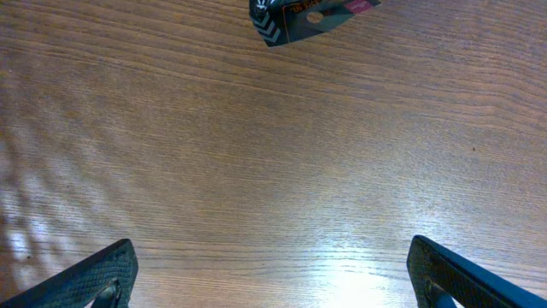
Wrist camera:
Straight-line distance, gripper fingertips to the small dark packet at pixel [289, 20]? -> 14.0cm.
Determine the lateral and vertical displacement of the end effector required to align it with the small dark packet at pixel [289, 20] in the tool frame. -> Right 1.0cm / up 7.1cm.
